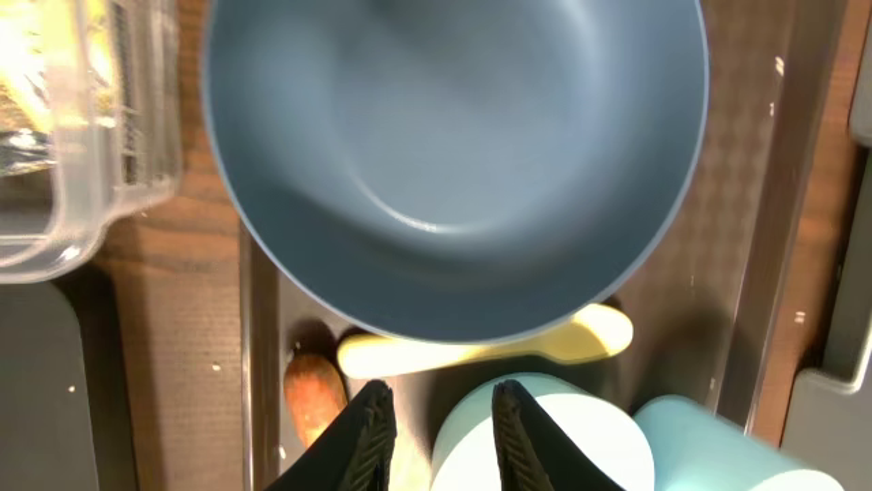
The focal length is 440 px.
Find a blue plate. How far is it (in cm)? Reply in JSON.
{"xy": [450, 152], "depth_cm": 22.0}
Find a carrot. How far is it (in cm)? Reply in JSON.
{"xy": [316, 389], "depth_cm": 20.5}
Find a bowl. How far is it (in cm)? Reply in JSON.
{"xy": [605, 439], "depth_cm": 22.1}
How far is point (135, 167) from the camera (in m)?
0.145
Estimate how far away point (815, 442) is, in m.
0.285
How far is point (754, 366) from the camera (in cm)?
27.3
